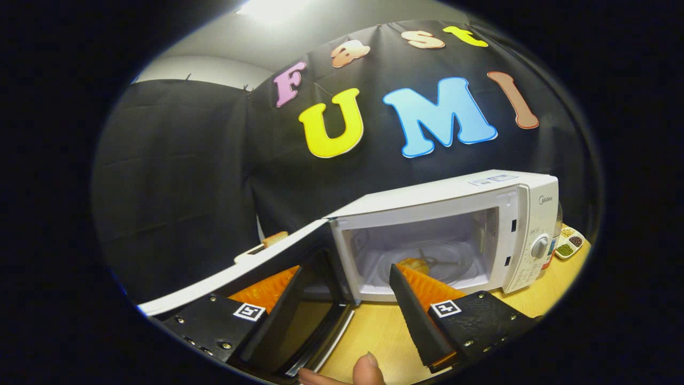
How far away from the viewer does the point at (240,218) sit (cm)? Tell me briefly.
Close to 80.5 cm.
quick check: the point at (326,165) or the point at (435,156) closer to cam? Answer in a sentence.
The point at (435,156) is closest.
Compare the depth of the point at (344,287) and the point at (403,130); which is closer to the camera? Tell me briefly.
The point at (344,287).
If I'm looking through this camera, how far away is the point at (342,201) (cm)? Tell me briefly.
66.4 cm, roughly.
